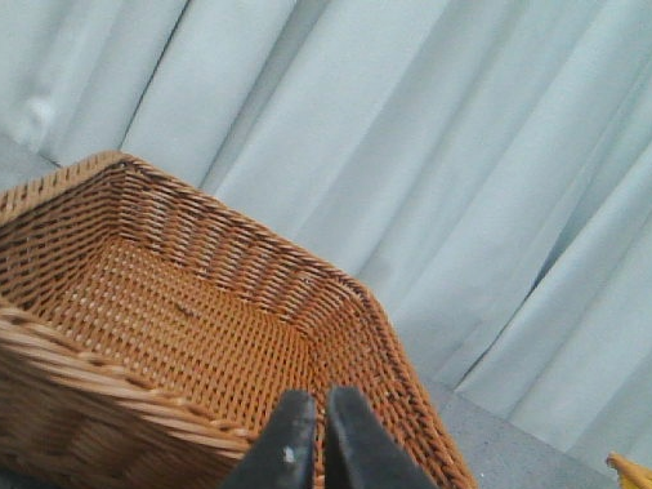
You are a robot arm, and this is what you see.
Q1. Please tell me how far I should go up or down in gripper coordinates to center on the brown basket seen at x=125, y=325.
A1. 0.075 m down

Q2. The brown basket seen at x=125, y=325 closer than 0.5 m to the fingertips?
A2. yes

